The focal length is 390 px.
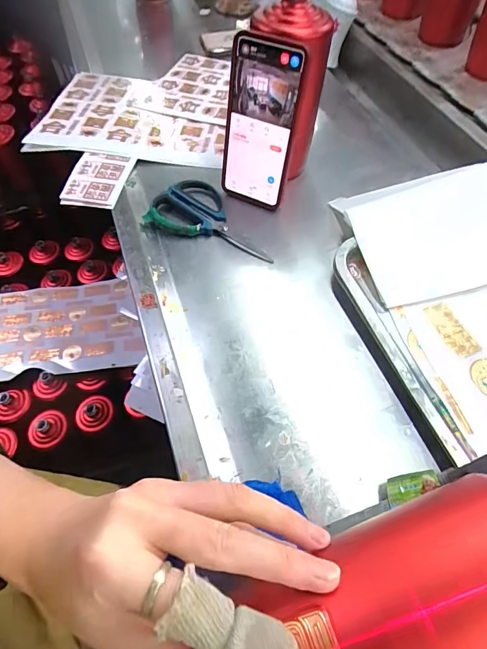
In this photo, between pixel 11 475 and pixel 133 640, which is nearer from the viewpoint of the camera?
pixel 133 640

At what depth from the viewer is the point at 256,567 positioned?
0.572 feet

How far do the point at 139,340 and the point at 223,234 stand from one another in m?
0.45

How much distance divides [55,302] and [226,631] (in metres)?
0.87

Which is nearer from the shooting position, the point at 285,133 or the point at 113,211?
the point at 285,133

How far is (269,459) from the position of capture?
32.3cm

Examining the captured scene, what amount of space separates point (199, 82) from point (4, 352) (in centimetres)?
66.8

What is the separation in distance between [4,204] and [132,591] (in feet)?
3.69

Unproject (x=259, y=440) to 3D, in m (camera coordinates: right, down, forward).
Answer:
(0.013, 0.098, 0.331)

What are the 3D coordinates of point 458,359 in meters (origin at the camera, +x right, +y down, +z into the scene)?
(0.204, 0.033, 0.372)

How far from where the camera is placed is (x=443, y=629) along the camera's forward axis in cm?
16.8

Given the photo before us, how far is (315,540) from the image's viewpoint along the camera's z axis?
0.20 metres

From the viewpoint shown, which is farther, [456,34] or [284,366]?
[456,34]

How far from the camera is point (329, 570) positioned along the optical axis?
177mm

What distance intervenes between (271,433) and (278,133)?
12.41 inches

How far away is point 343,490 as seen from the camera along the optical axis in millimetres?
308

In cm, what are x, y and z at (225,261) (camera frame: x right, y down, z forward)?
(-2.0, -7.0, 44.1)

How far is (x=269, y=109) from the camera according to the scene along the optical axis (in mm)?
419

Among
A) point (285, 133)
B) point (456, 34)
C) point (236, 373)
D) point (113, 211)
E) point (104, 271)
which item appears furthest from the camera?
point (104, 271)

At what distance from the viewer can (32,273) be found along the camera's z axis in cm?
113.5

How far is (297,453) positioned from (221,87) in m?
0.60

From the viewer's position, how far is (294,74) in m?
0.39

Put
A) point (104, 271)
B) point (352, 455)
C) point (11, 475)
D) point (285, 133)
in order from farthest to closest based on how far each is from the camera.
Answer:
point (104, 271) > point (285, 133) > point (352, 455) > point (11, 475)
